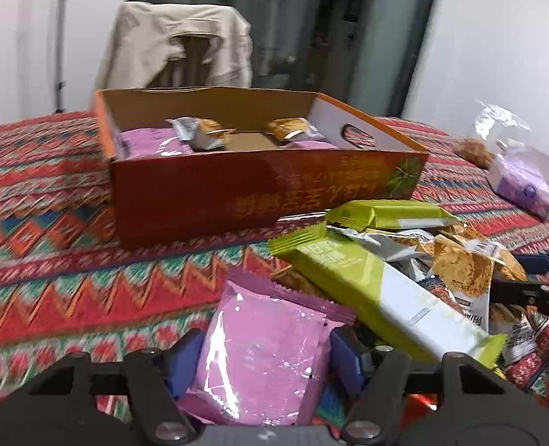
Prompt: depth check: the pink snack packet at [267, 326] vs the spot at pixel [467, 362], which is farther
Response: The pink snack packet at [267, 326]

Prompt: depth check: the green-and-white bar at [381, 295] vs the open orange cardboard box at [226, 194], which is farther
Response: The open orange cardboard box

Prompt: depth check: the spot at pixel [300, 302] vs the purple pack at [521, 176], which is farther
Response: The purple pack at [521, 176]

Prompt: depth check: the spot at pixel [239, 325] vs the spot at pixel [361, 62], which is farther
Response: The spot at pixel [361, 62]

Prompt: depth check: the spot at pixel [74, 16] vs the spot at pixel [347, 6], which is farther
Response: The spot at pixel [347, 6]

